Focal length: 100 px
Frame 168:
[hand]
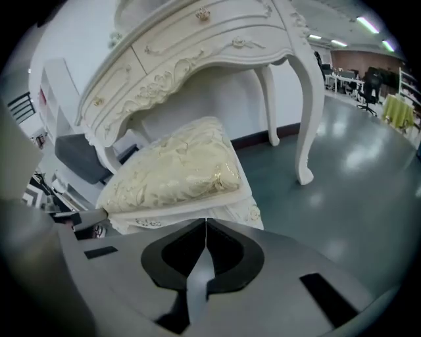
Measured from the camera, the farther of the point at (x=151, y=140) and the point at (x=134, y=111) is the point at (x=151, y=140).
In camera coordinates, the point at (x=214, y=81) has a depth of 49 cm.
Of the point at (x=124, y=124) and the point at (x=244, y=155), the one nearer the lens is the point at (x=124, y=124).
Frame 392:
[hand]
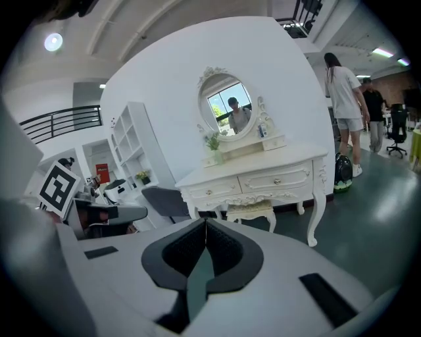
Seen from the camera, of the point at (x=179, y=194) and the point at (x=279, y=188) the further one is the point at (x=179, y=194).
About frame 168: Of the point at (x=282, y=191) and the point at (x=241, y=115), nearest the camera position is the point at (x=282, y=191).
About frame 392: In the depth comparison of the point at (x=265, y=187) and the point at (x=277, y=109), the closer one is the point at (x=265, y=187).
